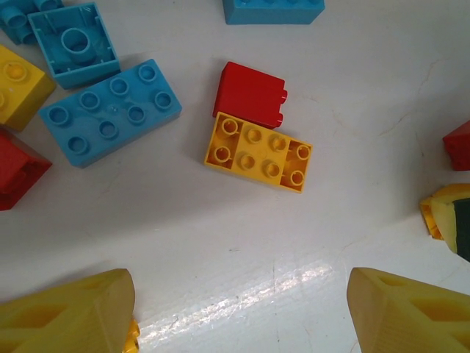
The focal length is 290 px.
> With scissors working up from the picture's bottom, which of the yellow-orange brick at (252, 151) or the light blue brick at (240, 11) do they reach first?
The yellow-orange brick.
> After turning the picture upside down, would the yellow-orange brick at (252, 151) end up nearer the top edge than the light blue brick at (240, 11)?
Yes.
